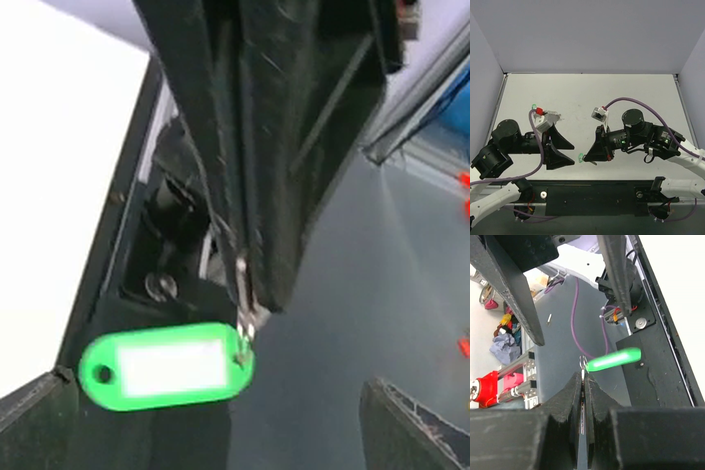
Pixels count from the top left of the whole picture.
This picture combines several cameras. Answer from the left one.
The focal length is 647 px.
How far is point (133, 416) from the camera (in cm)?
52.3
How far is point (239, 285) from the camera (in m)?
0.17
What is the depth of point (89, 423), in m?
0.50
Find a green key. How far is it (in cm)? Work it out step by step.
Pixel: (166, 367)
Edges: (161, 328), (170, 407)
Apparent size = sqrt((170 - 161)**2 + (407 - 328)**2) = 80 px
Real size ~ 2.1 cm
Depth = focal length * real size / apparent size = 647 * 2.1 / 80 = 17.0 cm
